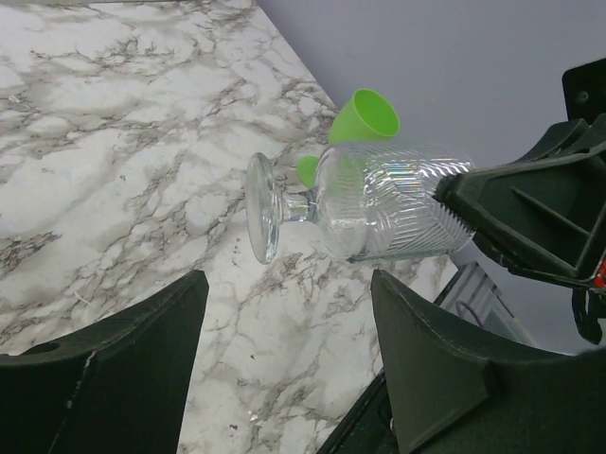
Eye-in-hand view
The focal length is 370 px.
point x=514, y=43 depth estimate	556 mm
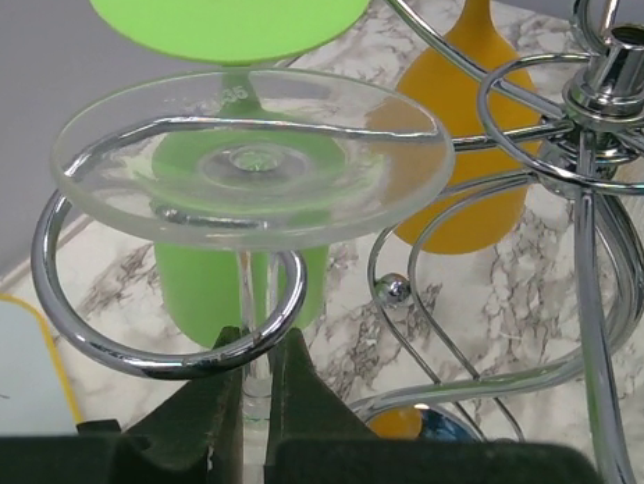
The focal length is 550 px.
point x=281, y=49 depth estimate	136 mm
